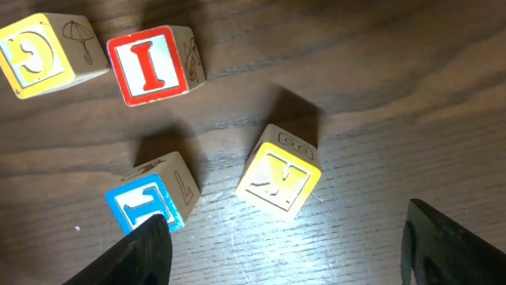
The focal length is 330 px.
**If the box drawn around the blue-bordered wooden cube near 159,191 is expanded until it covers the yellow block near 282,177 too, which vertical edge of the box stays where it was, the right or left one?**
left

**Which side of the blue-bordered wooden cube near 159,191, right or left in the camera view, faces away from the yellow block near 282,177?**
left

